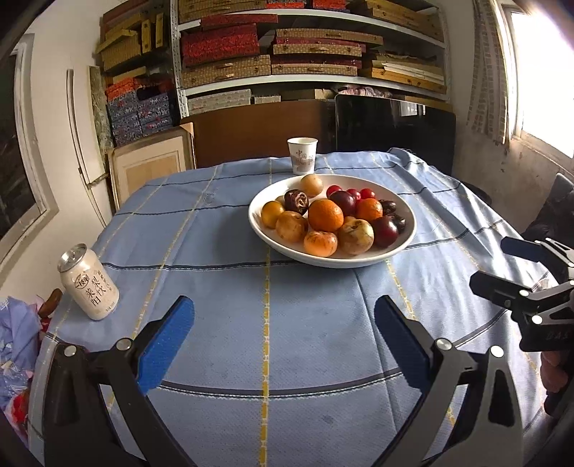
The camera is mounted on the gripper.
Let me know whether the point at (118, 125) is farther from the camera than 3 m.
no

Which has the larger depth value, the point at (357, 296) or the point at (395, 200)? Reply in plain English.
The point at (395, 200) is deeper.

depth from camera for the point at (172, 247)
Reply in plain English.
Around 0.322 m.

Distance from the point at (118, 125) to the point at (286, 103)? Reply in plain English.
Roughly 1.187 m.

